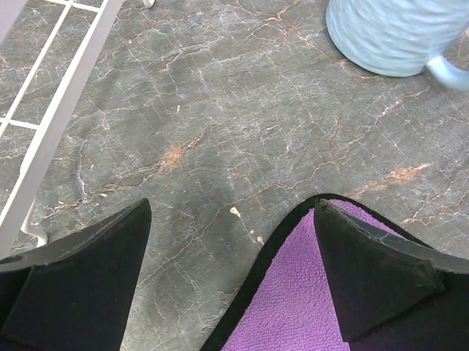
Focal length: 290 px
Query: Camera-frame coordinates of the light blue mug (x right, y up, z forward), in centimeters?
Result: (11.1, 9.6, 19.6)
